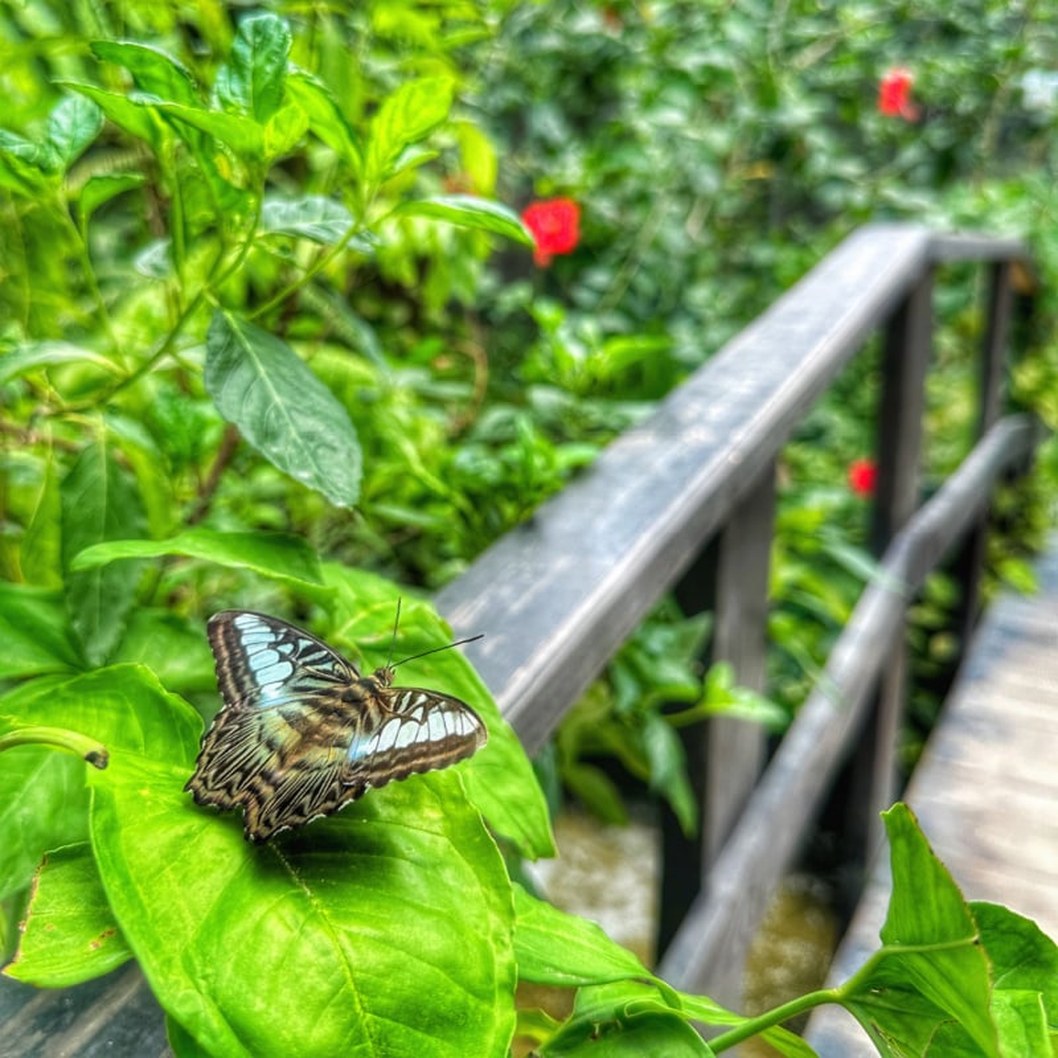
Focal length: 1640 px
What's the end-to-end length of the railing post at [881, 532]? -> Approximately 0.87 m.
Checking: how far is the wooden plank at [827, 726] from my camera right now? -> Approximately 2.04 m.
